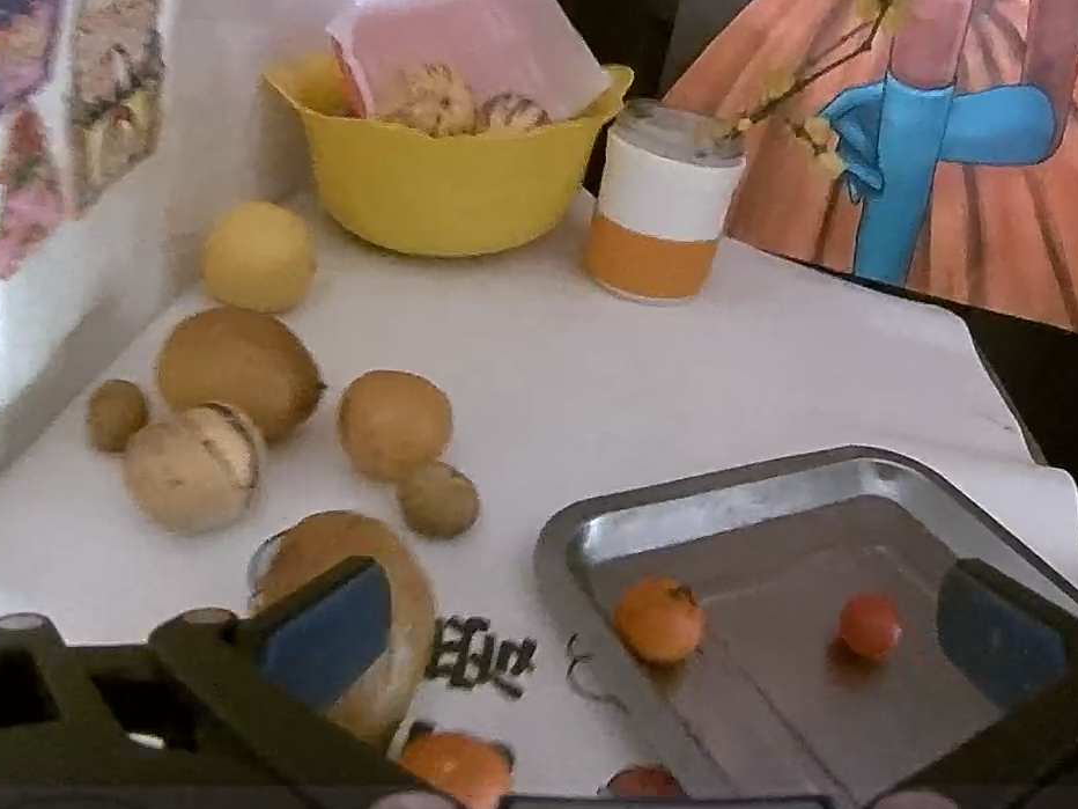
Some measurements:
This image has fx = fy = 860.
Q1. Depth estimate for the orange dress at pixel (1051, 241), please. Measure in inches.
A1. 34.4 in

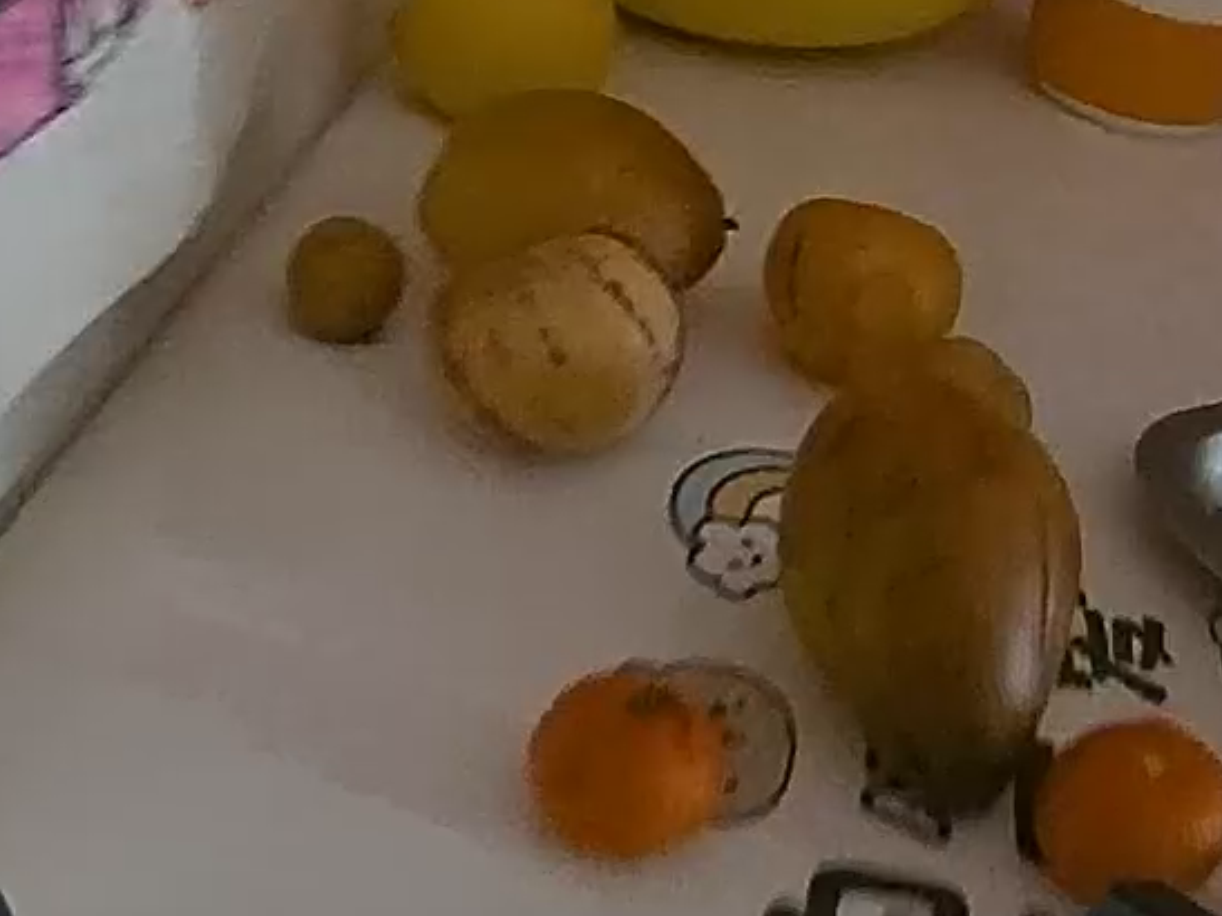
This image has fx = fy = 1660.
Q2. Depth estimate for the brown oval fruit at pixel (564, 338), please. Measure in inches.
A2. 12.3 in

